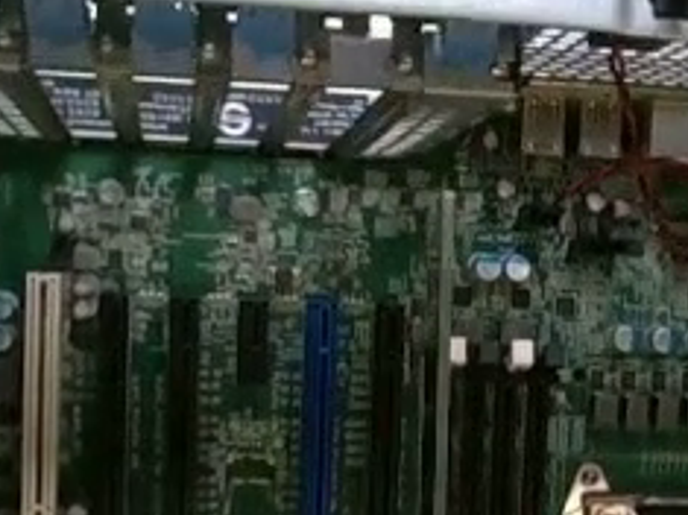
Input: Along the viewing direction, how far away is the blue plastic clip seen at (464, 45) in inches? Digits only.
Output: 9.3
